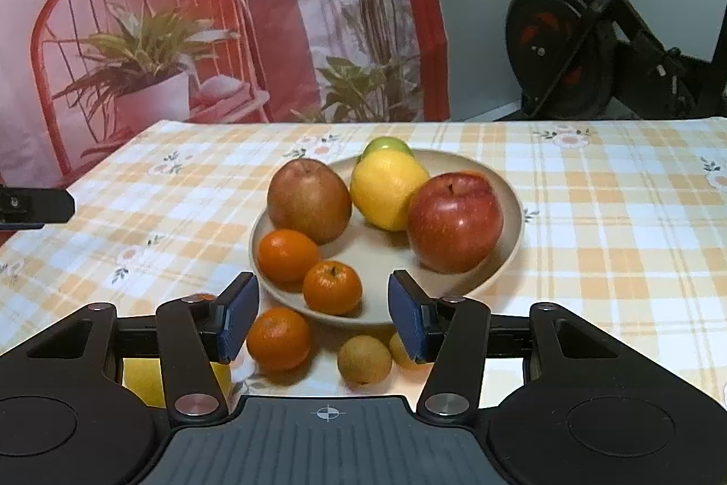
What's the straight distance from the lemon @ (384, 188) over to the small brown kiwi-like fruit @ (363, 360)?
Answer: 0.123 metres.
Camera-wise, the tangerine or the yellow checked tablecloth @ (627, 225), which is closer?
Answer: The tangerine.
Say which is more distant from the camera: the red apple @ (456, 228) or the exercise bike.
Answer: The exercise bike.
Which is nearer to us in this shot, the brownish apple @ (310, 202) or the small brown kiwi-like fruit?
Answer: The small brown kiwi-like fruit.
